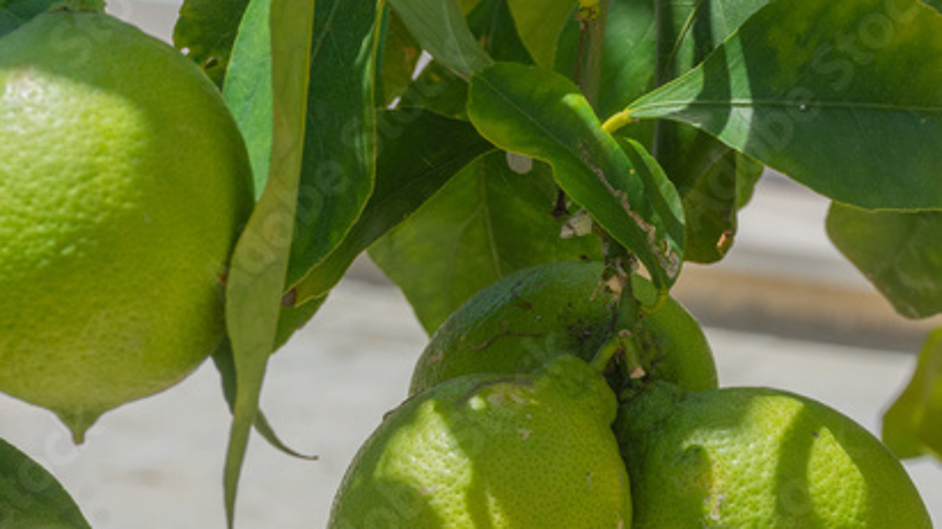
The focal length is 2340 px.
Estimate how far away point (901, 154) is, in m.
0.527
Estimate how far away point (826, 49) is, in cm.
53.1
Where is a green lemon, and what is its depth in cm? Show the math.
Position in the image: (74, 214)
Edge pixels: (74, 433), (88, 17)
Apparent size = sqrt((88 - 74)**2 + (433 - 17)**2) = 416 px
Actual size ~ 7.9 cm
Distance = focal length * actual size / apparent size = 2340 * 7.9 / 416 = 44.4 cm
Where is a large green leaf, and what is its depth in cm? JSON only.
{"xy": [273, 138], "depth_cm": 42.6}
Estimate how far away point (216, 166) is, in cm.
44.6
